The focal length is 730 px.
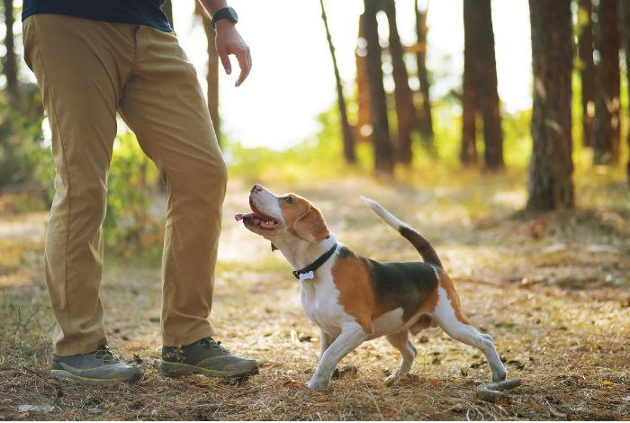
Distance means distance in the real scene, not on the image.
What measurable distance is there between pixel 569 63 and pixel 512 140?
19.7 meters

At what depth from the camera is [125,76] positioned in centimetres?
374

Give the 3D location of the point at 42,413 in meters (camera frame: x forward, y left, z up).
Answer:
(3.29, 1.22, -0.91)

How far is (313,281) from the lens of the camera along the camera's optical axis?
150 inches

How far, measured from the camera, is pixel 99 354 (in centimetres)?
375

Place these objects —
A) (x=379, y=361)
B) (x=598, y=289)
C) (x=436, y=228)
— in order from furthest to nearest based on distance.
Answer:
(x=436, y=228)
(x=598, y=289)
(x=379, y=361)

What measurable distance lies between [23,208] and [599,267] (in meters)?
9.52

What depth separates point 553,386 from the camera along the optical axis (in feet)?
12.5

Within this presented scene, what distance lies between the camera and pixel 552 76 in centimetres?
920

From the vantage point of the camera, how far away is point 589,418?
131 inches

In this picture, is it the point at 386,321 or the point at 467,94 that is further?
the point at 467,94

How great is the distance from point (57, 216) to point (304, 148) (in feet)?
95.7

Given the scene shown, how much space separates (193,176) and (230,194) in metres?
12.2

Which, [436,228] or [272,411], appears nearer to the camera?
[272,411]

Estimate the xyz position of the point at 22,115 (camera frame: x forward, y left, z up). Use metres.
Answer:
(7.88, 3.15, 1.03)

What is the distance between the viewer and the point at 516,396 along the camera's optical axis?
11.8 ft

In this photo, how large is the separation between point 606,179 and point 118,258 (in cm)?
726

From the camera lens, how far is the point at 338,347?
3.69m

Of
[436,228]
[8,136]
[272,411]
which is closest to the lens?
[272,411]

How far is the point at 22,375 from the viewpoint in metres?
3.76

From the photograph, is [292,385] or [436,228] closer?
[292,385]

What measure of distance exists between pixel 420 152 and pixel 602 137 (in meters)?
10.9

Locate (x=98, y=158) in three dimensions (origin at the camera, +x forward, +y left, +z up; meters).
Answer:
(3.66, 1.08, 0.26)
